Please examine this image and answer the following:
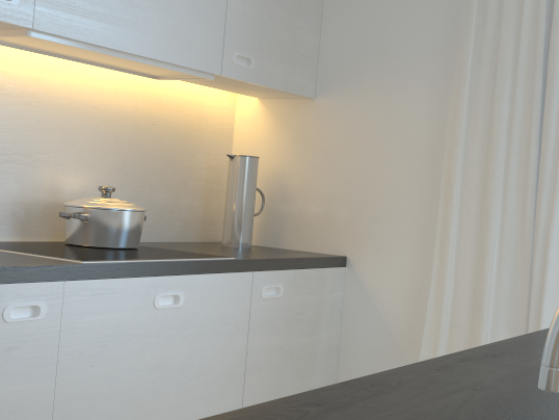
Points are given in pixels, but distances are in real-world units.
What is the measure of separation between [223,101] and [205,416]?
1.40m

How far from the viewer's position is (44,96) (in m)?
3.00

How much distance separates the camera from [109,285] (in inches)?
97.8

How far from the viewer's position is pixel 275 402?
0.99 meters

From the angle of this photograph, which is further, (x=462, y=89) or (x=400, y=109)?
(x=400, y=109)

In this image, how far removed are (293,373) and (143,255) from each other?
2.60 ft

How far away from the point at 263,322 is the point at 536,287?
91 centimetres

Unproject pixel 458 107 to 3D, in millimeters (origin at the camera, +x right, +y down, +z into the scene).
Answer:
(628, -359, 3181)

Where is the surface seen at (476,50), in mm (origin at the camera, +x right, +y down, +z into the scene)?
(691, -559, 3171)

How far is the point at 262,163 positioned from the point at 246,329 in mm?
933

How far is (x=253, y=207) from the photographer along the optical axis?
3563mm

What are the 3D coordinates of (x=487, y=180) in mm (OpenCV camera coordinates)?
(710, -101, 3098)

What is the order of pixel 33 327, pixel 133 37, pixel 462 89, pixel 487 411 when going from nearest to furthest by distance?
pixel 487 411
pixel 33 327
pixel 133 37
pixel 462 89

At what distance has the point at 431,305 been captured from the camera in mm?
3220

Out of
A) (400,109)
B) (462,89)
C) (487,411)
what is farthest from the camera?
(400,109)

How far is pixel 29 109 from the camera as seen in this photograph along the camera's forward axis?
117 inches

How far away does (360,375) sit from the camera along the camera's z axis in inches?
136

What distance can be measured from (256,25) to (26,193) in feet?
3.20

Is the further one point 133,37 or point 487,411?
point 133,37

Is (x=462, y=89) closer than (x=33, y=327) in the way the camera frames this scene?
No

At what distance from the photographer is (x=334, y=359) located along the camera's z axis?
349 centimetres

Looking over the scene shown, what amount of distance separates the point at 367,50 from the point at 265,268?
980 mm

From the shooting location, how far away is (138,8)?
2769 millimetres
